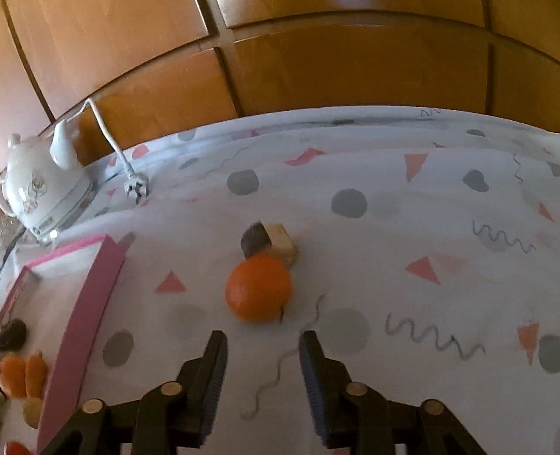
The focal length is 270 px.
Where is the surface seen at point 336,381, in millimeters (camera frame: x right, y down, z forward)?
(19, 50, 76)

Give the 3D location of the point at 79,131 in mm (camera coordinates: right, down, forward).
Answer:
(-377, -204, 387)

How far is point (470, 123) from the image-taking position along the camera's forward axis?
287mm

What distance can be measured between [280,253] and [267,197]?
0.288 ft

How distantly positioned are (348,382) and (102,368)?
0.549 feet

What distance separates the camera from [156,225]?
9.44 inches

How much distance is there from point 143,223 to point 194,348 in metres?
0.153

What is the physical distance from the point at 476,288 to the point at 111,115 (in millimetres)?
534

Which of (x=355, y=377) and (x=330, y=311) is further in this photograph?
(x=330, y=311)

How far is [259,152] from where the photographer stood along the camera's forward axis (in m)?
0.311

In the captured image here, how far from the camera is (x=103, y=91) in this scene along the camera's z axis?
1.113ft

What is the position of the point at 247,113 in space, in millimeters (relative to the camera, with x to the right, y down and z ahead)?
(-46, -171, 372)

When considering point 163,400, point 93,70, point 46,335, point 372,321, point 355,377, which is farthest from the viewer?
point 93,70

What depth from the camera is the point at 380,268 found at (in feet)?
0.563

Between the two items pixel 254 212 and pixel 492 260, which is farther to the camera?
pixel 254 212

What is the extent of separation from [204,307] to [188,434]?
0.388 ft

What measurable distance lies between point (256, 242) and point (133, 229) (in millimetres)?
157

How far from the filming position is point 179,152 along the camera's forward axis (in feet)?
1.213

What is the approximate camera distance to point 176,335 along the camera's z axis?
0.154 m

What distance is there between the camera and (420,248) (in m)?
0.176

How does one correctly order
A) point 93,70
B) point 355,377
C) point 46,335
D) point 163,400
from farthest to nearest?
point 93,70
point 46,335
point 355,377
point 163,400

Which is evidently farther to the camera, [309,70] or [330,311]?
[309,70]

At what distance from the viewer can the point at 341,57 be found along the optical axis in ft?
0.979
